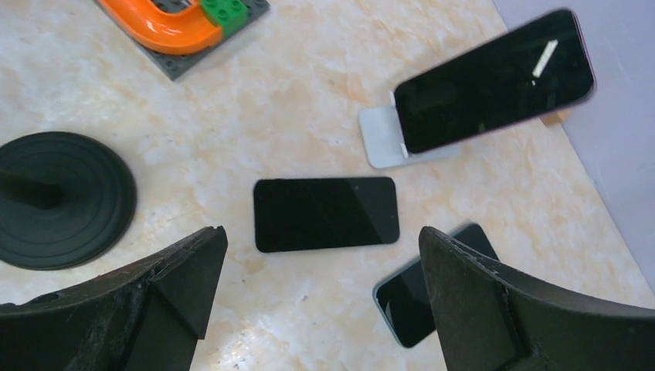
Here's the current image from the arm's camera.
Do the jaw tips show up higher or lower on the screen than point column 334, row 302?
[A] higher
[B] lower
A
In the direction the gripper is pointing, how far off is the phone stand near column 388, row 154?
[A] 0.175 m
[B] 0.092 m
A
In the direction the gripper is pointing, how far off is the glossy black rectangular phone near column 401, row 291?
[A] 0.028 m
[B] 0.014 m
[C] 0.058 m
C
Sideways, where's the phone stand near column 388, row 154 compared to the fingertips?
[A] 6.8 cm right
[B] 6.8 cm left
A
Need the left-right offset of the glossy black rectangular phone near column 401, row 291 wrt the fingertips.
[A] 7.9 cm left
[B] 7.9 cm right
B
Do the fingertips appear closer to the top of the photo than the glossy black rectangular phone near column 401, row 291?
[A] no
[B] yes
B
